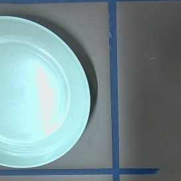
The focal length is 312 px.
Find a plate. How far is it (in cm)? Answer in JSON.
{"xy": [13, 91], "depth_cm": 41.5}
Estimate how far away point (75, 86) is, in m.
0.403
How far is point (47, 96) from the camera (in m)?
0.416
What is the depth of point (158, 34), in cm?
39.0
